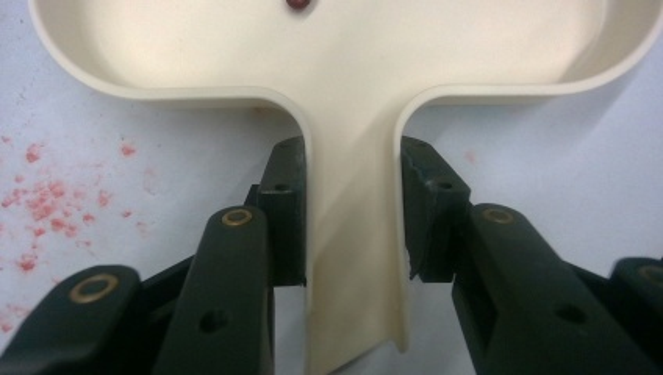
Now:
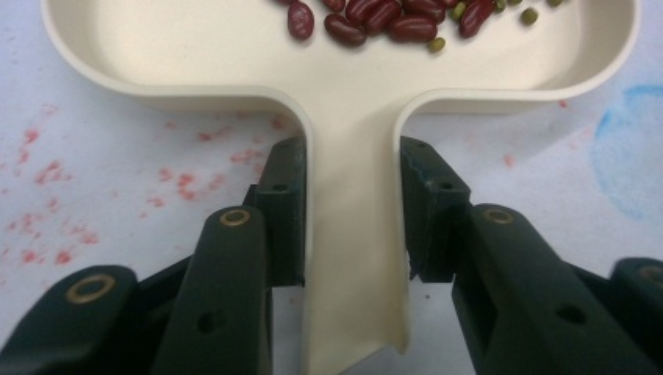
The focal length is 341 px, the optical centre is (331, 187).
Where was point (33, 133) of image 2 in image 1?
out of view
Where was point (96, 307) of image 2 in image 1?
on the gripper
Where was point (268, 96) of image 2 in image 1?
moved
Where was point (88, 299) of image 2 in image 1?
on the gripper
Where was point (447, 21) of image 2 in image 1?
out of view
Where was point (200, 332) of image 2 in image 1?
on the gripper
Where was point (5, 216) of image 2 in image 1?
out of view
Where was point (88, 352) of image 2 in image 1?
on the gripper
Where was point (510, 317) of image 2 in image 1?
on the gripper
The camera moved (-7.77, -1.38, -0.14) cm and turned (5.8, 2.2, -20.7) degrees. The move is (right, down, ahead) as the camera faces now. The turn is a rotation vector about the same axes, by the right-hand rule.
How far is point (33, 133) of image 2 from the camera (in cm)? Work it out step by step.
Match in image 1: out of view, so can't triangulate
Depth by eye ≈ 10.9 cm
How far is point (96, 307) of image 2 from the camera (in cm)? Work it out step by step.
Match in image 1: it moves with the camera, so can't triangulate
Depth by eye ≈ 4.6 cm
